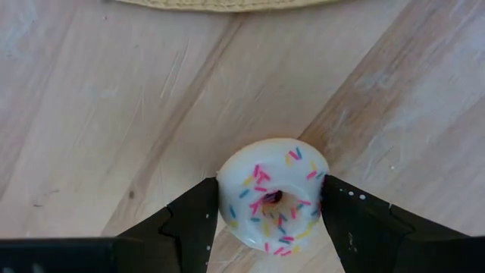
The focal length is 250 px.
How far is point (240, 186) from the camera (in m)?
0.093
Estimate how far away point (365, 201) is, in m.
0.076
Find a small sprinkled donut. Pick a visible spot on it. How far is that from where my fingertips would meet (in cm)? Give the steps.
Where the fingertips would meet: pixel (267, 181), depth ≈ 11.0 cm
Small sprinkled donut: pixel (270, 177), depth ≈ 9.2 cm
Ahead = object depth - fingertip depth = 9.2 - 11.0 = -1.8 cm
Right of the fingertips ≈ -0.1 cm
Down from the fingertips ≈ -0.5 cm
Total distance = √(ahead² + right² + down²) = √((-1.8)² + (-0.1)² + (-0.5)²) = 1.9 cm
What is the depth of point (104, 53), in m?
0.087
